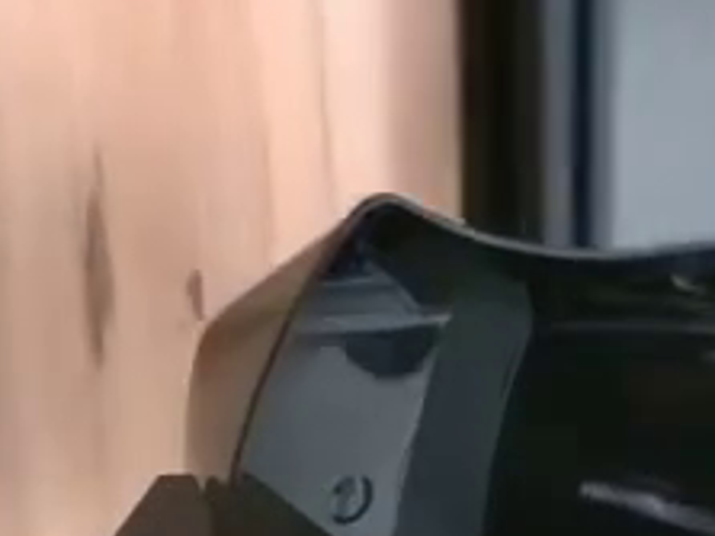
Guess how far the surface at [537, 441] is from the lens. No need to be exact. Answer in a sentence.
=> It's roughly 15 cm from the lens.
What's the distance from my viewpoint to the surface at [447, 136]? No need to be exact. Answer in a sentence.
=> It's 22 cm away.
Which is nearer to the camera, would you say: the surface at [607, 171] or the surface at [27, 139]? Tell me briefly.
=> The surface at [27, 139], I think.
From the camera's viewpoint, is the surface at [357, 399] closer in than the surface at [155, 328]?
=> yes
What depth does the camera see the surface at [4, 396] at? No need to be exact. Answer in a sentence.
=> The surface at [4, 396] sits about 16 cm away.
